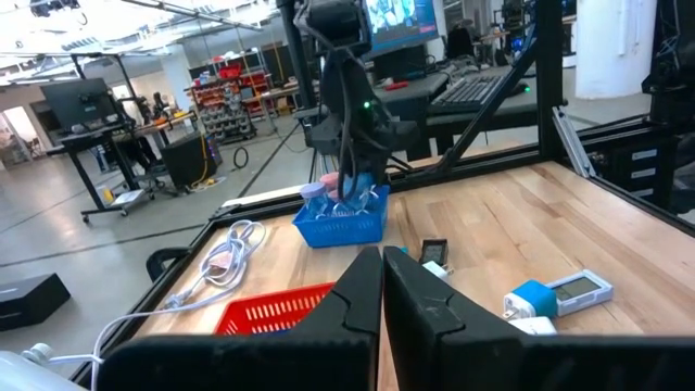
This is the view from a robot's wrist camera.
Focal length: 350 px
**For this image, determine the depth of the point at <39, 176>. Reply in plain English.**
Its depth is about 5.13 m.

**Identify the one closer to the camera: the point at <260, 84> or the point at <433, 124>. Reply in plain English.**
The point at <433, 124> is closer to the camera.

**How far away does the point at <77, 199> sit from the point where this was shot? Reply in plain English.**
It's roughly 4.76 m from the lens.

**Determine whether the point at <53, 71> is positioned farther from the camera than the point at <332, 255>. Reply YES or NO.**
YES

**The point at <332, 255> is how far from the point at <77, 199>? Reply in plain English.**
Close to 5.60 m.

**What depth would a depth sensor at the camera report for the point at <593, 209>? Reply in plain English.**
Its depth is about 0.51 m.

